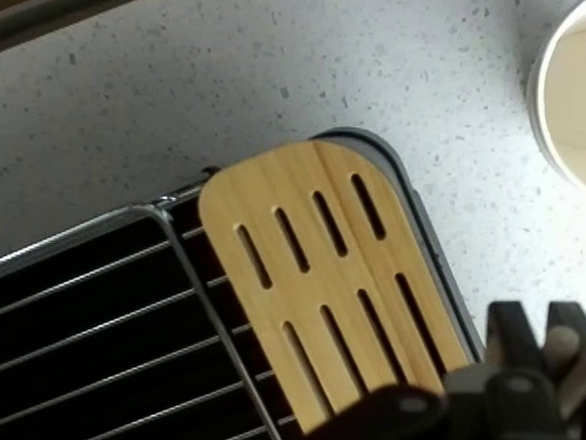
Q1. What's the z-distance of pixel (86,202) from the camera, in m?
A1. 0.456 m

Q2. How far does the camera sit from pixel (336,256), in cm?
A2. 24.3 cm

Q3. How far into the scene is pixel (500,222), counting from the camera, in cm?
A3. 42.1 cm

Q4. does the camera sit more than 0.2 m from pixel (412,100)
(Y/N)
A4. Y

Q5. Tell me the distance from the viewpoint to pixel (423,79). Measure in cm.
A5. 41.5 cm

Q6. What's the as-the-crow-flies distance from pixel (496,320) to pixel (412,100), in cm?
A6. 28.2 cm

